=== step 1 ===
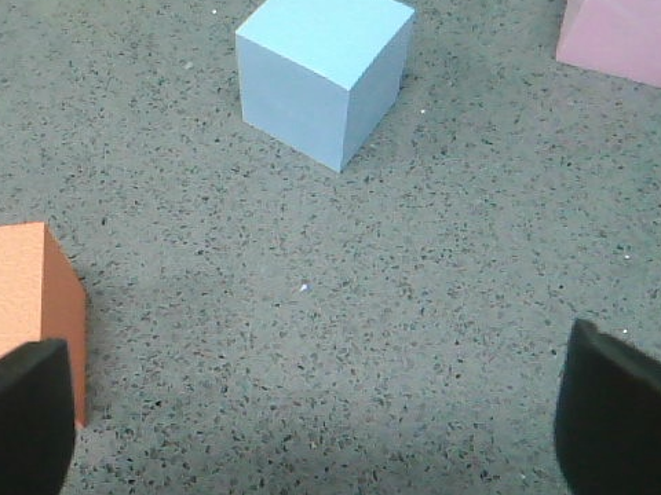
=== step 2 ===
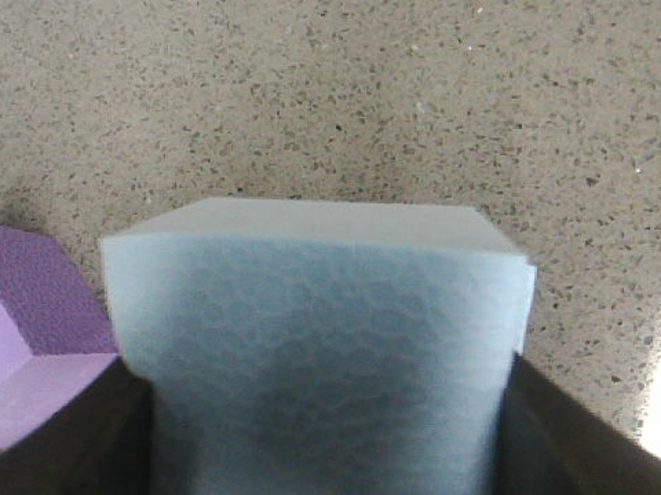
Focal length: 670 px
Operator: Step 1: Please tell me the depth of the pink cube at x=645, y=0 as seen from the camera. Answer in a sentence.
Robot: The depth is 33.1 centimetres.
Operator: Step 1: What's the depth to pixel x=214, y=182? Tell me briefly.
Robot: Approximately 32.6 centimetres.
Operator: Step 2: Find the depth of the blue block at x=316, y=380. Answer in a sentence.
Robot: Its depth is about 9.5 centimetres.
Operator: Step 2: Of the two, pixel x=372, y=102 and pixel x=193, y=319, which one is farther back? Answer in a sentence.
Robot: Pixel x=372, y=102 is more distant.
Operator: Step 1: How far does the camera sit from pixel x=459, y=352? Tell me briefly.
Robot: Estimated at 29.1 centimetres.
